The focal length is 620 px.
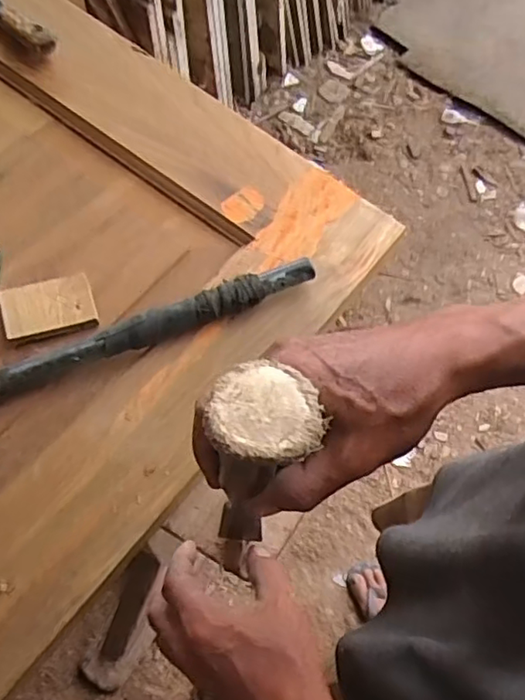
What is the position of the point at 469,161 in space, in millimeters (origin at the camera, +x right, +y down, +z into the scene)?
(603, -539, 1818)

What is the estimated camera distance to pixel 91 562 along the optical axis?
48.1cm

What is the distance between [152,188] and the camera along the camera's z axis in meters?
0.65

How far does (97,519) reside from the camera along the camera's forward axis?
49.7 centimetres

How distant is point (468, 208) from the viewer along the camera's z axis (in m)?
1.72

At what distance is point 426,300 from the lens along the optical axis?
1.55 meters

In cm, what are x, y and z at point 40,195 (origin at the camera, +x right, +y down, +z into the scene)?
(-22.0, -15.1, 65.9)

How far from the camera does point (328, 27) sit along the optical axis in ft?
6.40

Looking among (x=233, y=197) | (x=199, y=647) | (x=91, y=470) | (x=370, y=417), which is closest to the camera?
(x=370, y=417)

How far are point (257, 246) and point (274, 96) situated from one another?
1.42m

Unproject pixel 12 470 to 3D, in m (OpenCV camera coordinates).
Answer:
(-0.206, 0.102, 0.521)

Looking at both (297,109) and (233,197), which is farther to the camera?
(297,109)

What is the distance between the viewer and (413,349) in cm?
31.4

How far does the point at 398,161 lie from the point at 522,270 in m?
0.49

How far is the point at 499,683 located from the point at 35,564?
1.160 ft

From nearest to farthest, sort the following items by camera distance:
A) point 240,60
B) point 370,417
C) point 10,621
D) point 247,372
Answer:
point 247,372, point 370,417, point 10,621, point 240,60

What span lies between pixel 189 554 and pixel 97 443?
13.4 centimetres

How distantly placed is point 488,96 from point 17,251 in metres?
1.71

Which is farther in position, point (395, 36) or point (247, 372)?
point (395, 36)

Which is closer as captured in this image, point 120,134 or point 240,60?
point 120,134

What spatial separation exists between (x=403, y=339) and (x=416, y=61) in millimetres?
1941

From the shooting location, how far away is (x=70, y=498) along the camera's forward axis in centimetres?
50.3

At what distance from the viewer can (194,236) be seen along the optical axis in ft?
2.09
